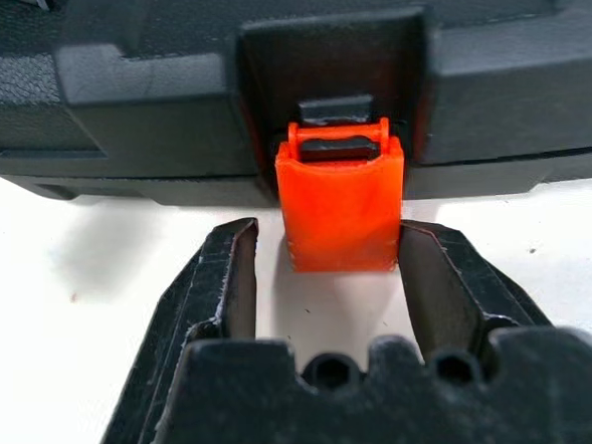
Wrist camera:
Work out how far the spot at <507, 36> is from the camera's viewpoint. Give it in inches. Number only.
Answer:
2.5
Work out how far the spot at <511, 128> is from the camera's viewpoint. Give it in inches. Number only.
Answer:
2.9
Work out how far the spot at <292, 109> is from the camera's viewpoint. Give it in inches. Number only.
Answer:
3.4
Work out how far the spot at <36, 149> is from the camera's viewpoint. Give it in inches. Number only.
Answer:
3.6
